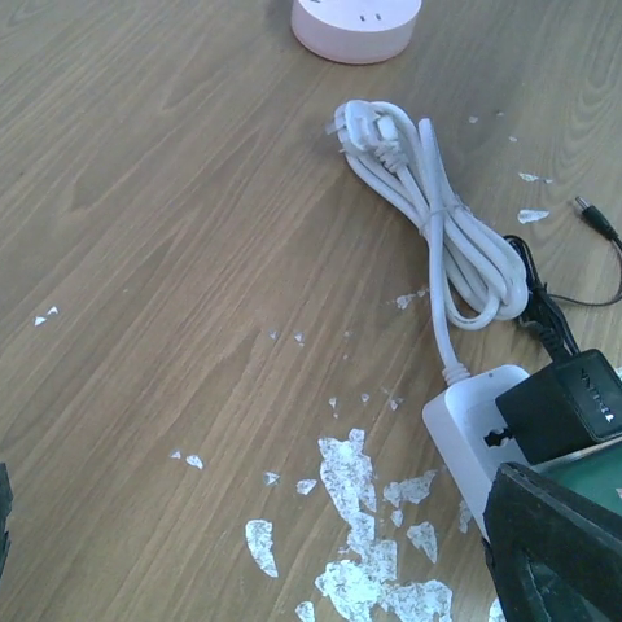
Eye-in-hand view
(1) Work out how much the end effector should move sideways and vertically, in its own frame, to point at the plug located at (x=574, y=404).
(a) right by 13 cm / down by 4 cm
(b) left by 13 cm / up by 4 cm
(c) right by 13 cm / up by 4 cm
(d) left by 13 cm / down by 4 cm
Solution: a
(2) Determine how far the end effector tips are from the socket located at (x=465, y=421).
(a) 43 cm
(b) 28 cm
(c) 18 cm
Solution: c
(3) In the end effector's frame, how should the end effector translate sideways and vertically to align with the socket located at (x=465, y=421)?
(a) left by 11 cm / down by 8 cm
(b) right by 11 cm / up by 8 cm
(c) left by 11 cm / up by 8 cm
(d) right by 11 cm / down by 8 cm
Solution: d
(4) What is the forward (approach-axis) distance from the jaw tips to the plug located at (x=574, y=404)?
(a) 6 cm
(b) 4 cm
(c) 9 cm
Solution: c
